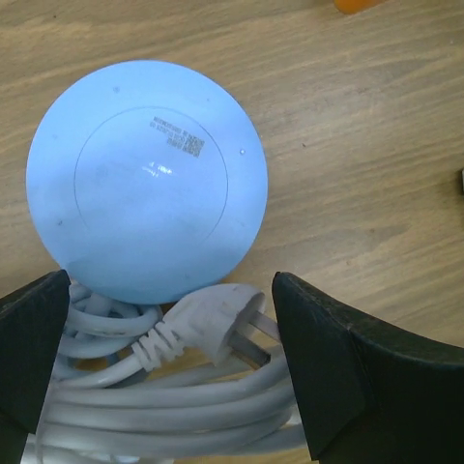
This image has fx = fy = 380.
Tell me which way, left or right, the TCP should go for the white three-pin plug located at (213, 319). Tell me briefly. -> That's right.
